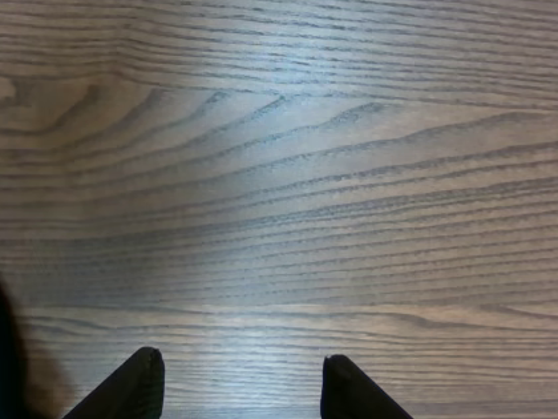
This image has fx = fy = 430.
In the real scene, the point at (213,233) and the point at (484,162) are separated by 159 millimetres, point to point.
In the real scene, the point at (210,202) and the point at (233,21) are separated by 92 millimetres, point to point.
In the real scene, the point at (502,41) and the point at (112,178) are separated by 218 millimetres, point to point.
The distance from the camera to the point at (134,258) is 233 millimetres.
Looking through the camera, the point at (502,41) is about 238 millimetres away.
